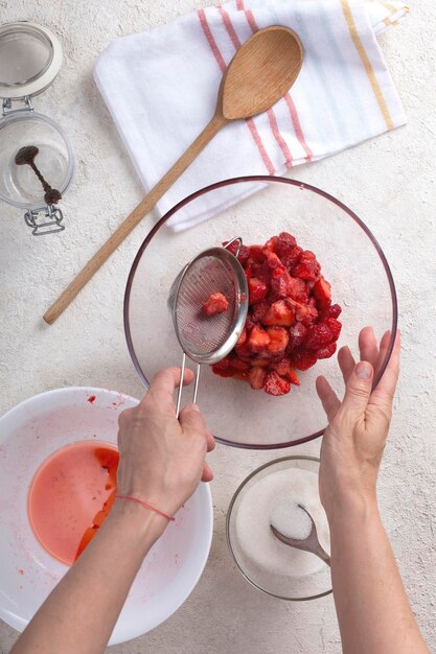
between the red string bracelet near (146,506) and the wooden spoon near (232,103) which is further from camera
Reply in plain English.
Probably the wooden spoon.
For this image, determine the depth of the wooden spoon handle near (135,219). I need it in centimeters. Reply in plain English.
The wooden spoon handle near (135,219) sits about 110.7 cm away.
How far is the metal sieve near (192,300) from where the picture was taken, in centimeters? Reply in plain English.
Close to 101.5 cm.
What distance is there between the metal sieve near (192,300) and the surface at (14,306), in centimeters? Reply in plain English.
The distance is about 20.8 cm.
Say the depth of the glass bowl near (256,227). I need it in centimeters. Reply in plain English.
Depth: 108.1 cm.
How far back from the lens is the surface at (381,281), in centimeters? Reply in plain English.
Close to 104.3 cm.
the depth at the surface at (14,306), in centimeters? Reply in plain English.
That's 111.8 cm.
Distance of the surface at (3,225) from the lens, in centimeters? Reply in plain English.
That's 112.5 cm.
